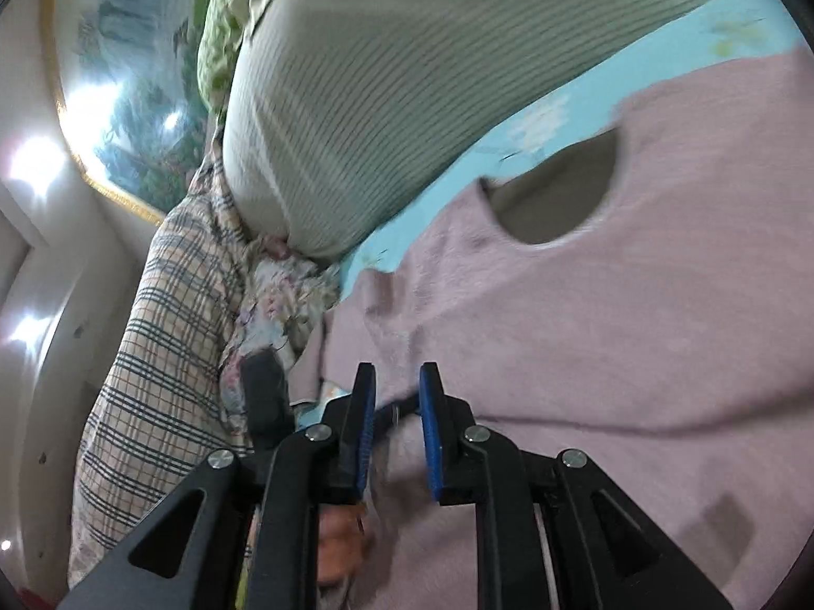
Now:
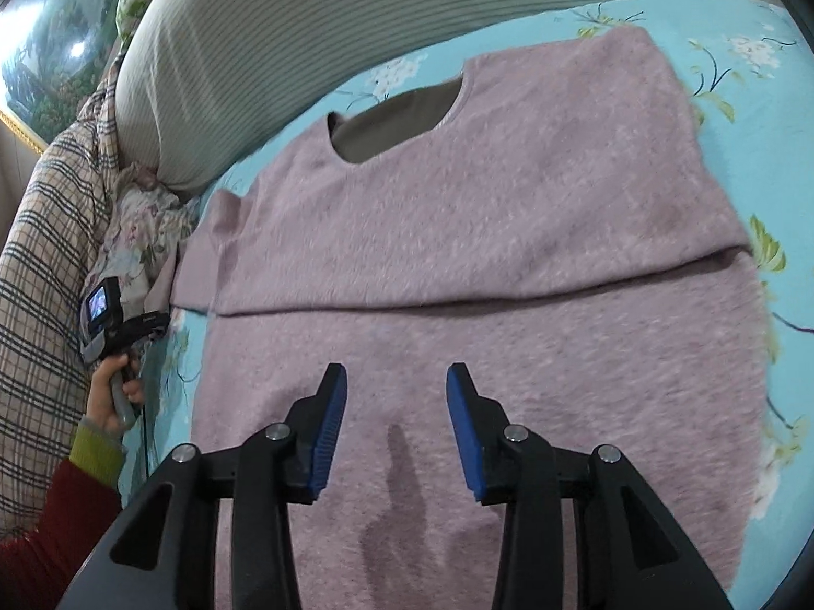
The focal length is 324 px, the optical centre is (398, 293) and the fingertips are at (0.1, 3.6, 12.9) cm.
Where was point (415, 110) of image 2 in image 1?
[579, 171]
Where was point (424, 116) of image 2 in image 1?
[592, 174]
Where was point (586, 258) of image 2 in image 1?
[786, 379]
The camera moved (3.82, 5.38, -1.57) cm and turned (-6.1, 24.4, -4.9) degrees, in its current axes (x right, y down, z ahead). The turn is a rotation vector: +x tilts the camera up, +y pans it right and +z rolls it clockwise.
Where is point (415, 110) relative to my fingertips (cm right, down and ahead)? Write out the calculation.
Same point in image 1: (579, 171)
Lens distortion: too large to triangulate
Estimated depth ≈ 25.8 cm
Right of the camera ≈ 1.5 cm
Down from the camera ≈ -16.4 cm
From the fingertips = (right, down, depth) - fingertips = (1.5, -16.4, 25.8) - (0.1, 3.6, 12.9) = (1.4, -20.0, 12.9) cm
Between the fingers? no
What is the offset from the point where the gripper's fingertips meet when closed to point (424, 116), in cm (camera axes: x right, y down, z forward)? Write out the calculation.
Same point in image 1: (592, 174)
Lens distortion: too large to triangulate
Estimated depth ≈ 24.9 cm
Right of the camera ≈ 2.2 cm
Down from the camera ≈ -15.3 cm
From the fingertips = (right, down, depth) - fingertips = (2.2, -15.3, 24.9) - (0.1, 3.6, 12.9) = (2.1, -18.9, 12.0) cm
Between the fingers? no
